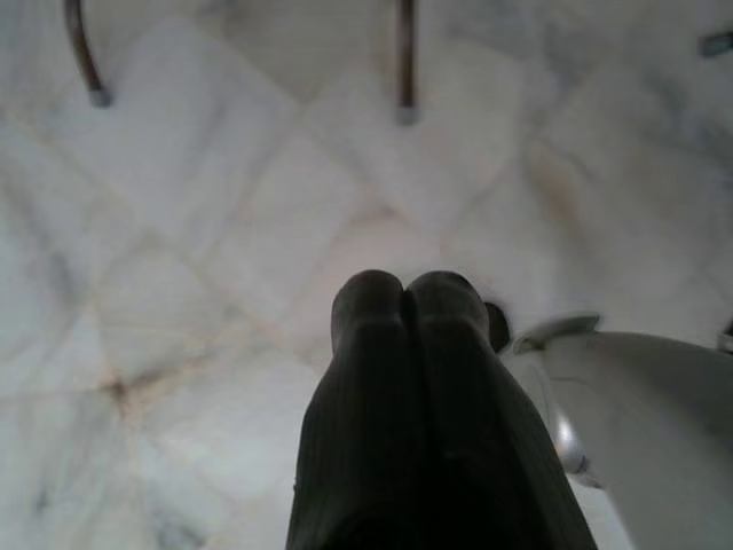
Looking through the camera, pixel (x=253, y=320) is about 27 inches away.
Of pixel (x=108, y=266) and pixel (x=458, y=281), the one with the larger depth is pixel (x=108, y=266).
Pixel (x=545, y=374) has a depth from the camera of 11 inches.
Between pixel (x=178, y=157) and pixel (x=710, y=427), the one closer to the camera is pixel (x=710, y=427).
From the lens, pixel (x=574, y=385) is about 10 inches away.
